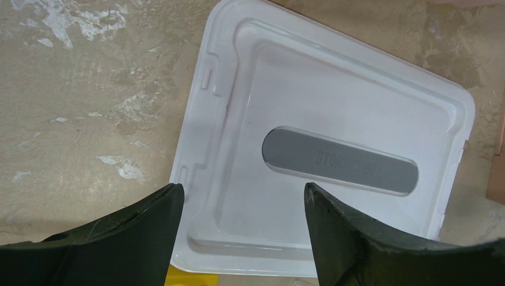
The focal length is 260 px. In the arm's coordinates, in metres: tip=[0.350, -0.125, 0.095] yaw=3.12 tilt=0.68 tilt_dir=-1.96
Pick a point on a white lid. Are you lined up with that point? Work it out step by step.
White lid: at (288, 75)
Going straight down, the gripper lands at: (221, 156)
Gap right in the picture ≈ 0.060 m
Gap up in the picture ≈ 0.069 m
Picture right, in the arm's axes = (cos(yaw), sin(yaw)) = (cos(3.12), sin(3.12)) = (-1.000, 0.022)
Picture up, in the arm's axes = (-sin(yaw), cos(yaw)) = (-0.022, -1.000)
Move = gap right × picture right + gap up × picture up = 0.060 × (-1.000, 0.022) + 0.069 × (-0.022, -1.000) = (-0.062, -0.068) m
New position = tip + move = (0.350, -0.125) + (-0.062, -0.068) = (0.288, -0.193) m
Distance to move = √((-0.062)² + (-0.068)²) = 0.092 m
Lined up (within 0.02 m)? 0.092 ≥ 0.02, so no
